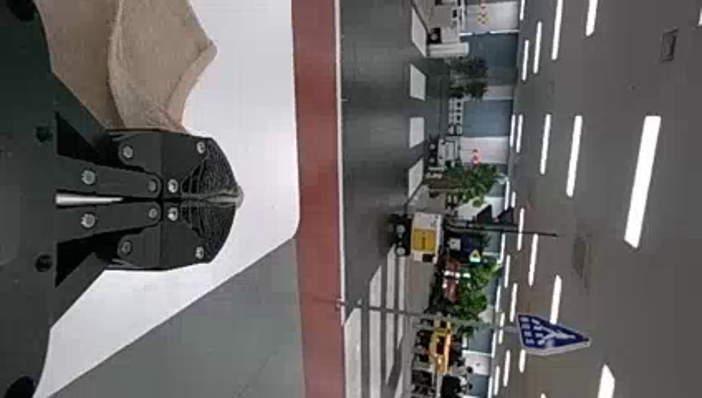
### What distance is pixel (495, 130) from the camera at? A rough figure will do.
1478 centimeters

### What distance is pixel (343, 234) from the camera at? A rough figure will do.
347 centimeters

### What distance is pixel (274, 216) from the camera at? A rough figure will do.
55 centimeters

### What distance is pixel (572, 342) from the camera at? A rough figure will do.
263 centimeters

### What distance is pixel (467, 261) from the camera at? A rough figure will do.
1355 centimeters

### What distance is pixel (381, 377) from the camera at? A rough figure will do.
530 centimeters

